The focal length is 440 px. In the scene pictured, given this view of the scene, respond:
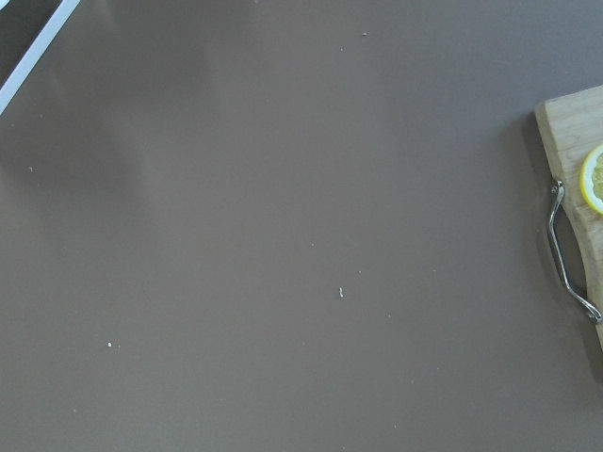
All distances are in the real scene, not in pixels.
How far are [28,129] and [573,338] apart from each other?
1.519 ft

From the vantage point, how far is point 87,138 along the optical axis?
13.64 inches

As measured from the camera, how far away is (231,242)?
0.346 meters

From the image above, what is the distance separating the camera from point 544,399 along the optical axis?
0.346 m

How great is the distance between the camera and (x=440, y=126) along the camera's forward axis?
0.349 metres

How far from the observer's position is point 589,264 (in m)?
0.341

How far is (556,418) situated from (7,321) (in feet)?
1.445

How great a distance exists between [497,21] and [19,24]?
14.97 inches

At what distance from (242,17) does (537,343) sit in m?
0.350

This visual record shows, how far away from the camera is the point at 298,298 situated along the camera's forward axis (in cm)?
34.5

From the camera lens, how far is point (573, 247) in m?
0.348

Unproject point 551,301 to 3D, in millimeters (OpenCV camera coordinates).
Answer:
(198, 58, 348)

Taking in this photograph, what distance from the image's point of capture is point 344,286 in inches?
13.63

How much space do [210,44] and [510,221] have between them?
0.277 metres

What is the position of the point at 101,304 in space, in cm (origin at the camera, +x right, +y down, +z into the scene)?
(-15.7, 6.0, 34.4)

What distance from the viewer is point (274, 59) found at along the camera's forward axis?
13.74 inches

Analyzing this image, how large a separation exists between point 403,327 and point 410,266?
0.159 ft

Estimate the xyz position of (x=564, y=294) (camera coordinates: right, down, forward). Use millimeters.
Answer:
(209, 52, 348)
